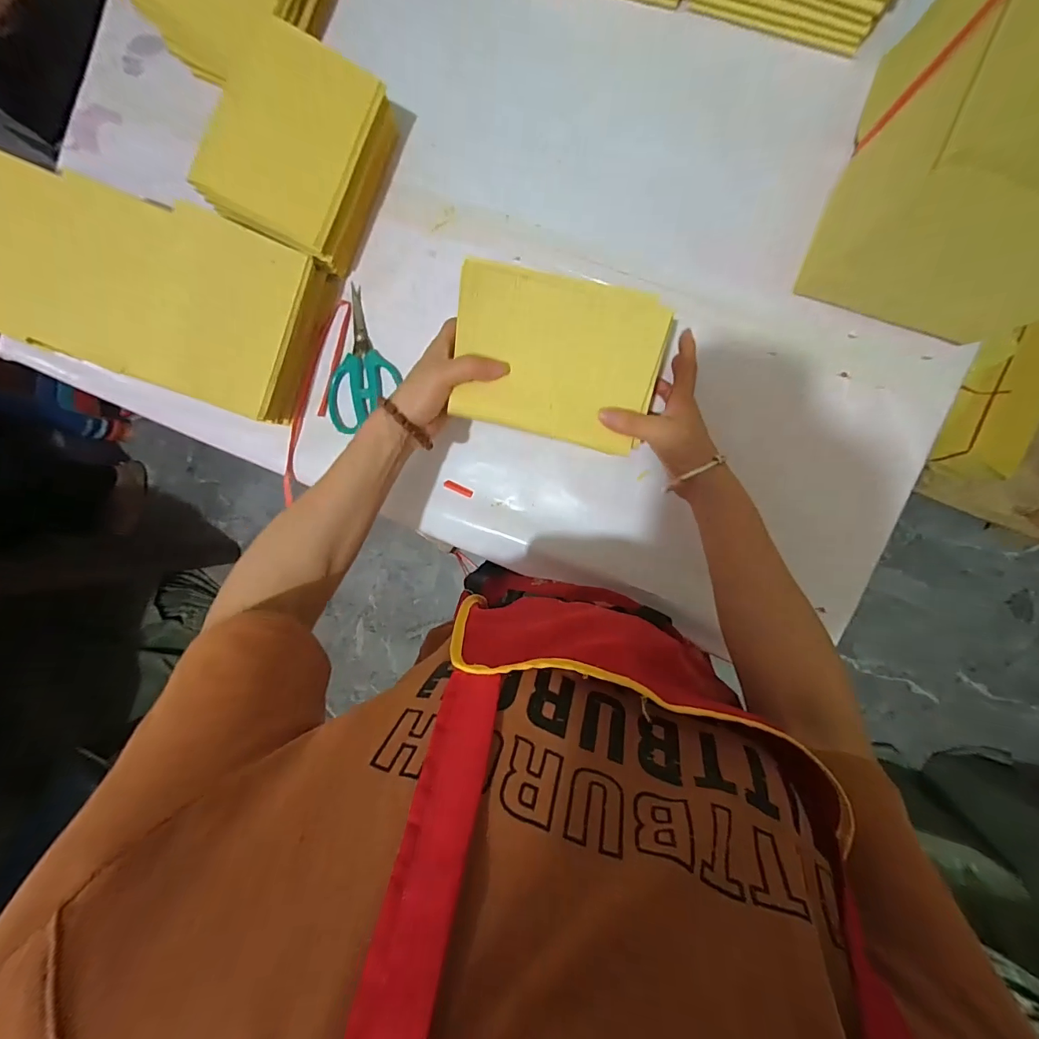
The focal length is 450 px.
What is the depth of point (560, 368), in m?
0.369
